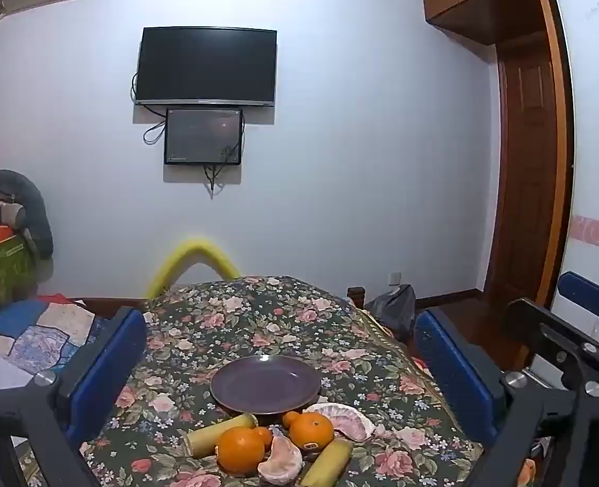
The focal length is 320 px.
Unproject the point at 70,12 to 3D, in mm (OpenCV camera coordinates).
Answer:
(-1320, -1316, 1143)

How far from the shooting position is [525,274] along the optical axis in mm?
1861

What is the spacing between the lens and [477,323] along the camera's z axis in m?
1.991

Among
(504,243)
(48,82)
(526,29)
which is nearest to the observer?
(48,82)

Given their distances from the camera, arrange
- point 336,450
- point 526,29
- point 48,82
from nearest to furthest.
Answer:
point 336,450, point 48,82, point 526,29

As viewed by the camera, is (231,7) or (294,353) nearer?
(294,353)

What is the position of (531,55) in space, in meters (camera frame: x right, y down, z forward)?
(1.664, -1.252, 1.531)

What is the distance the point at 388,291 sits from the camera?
212.3 cm

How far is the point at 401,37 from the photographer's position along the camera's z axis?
171.4cm

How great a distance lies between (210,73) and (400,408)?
5.267 feet

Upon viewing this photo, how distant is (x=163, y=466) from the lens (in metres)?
0.318

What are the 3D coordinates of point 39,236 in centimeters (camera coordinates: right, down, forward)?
(-138.6, -0.7, 131.8)

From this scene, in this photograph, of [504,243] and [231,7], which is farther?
[504,243]

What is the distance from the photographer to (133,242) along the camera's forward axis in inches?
62.74

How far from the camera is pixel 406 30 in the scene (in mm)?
1708

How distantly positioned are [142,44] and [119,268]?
122.3 centimetres

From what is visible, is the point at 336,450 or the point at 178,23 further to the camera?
the point at 178,23

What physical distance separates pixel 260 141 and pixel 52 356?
1.408 metres

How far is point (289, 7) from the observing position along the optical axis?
1.496 meters

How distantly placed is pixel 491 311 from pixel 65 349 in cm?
261.0

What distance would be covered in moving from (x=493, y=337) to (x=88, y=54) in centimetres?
298.9

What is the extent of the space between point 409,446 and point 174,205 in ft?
5.114

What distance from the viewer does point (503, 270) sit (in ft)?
6.817
